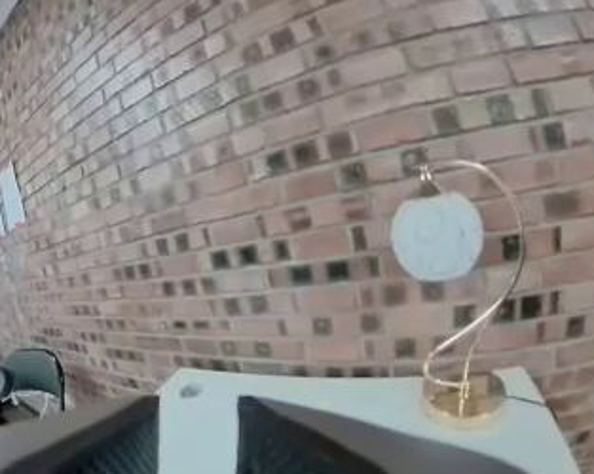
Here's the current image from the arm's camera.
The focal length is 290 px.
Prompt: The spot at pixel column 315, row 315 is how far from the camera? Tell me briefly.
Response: That's 0.636 metres.

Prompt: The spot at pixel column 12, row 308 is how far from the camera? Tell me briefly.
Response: That's 1.068 metres.

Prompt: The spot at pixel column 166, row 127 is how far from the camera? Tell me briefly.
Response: That's 0.635 metres.

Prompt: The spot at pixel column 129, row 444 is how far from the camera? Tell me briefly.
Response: That's 0.068 metres.

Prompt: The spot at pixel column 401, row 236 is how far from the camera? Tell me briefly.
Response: That's 0.454 metres.

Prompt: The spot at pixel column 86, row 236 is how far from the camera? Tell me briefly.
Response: That's 0.774 metres.

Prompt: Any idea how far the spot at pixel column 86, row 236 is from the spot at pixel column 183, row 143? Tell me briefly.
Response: Straight line: 0.502 metres.

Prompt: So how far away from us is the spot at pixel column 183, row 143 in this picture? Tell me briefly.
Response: About 0.633 metres.

